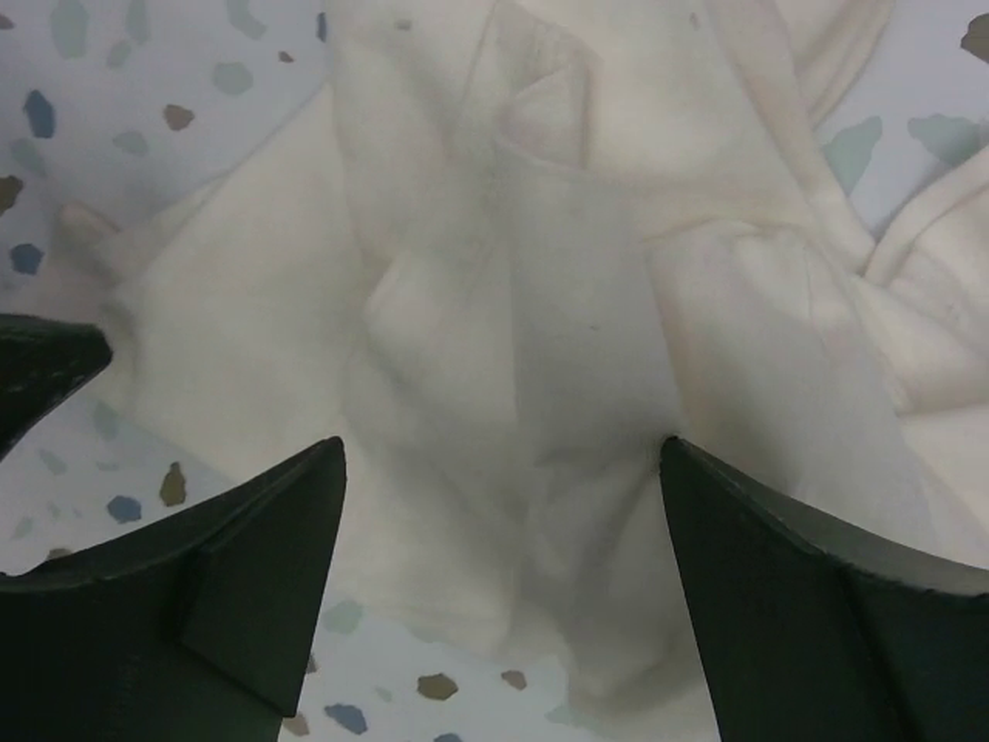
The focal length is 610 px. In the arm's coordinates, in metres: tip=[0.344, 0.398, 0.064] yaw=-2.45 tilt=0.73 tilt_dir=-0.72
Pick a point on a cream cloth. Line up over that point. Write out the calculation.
Cream cloth: at (489, 313)
Going straight down, the gripper lands at: (516, 426)
Offset right in the image ≈ -0.007 m
Offset up in the image ≈ 0.032 m
Image right, in the arm's axes = (cos(yaw), sin(yaw)) = (cos(-2.45), sin(-2.45)) = (-0.770, -0.638)
Image up, in the arm's axes = (-sin(yaw), cos(yaw)) = (0.638, -0.770)
Move = offset right · image right + offset up · image up = -0.007 · (-0.770, -0.638) + 0.032 · (0.638, -0.770) = (0.026, -0.020) m
New position = tip + move = (0.344, 0.398) + (0.026, -0.020) = (0.370, 0.378) m
Length of the move = √(0.026² + (-0.020)²) = 0.033 m
Lined up to begin with (within 0.02 m)? 0.033 ≥ 0.02, so no
